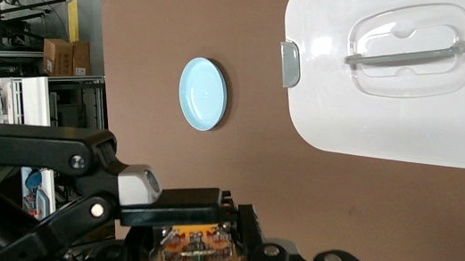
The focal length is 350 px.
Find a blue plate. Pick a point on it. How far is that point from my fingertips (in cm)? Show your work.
Where the fingertips would meet: at (198, 222), depth ≈ 16.4 cm
Blue plate: at (202, 84), depth ≈ 86.9 cm
Forward = object depth − fingertip depth = 86.9 − 16.4 = 70.5 cm
Right of the fingertips ≈ -3.6 cm
Down from the fingertips ≈ -9.1 cm
Distance = √(forward² + right² + down²) = √(70.5² + (-3.6)² + (-9.1)²) = 71.2 cm
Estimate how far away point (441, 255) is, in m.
0.495
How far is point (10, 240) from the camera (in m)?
0.129
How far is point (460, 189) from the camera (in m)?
0.470
